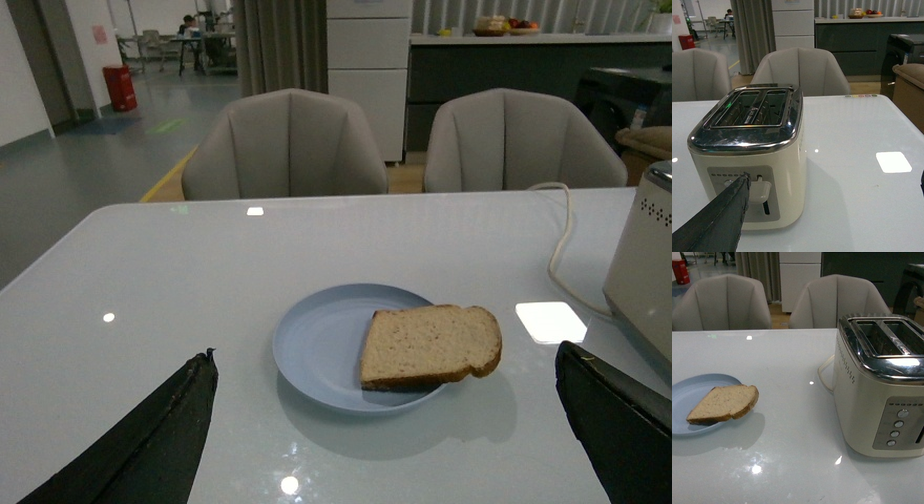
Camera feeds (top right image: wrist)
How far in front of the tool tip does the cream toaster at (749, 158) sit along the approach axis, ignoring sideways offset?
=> 12.6 centimeters
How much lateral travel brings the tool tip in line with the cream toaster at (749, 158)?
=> left by 8.3 centimeters
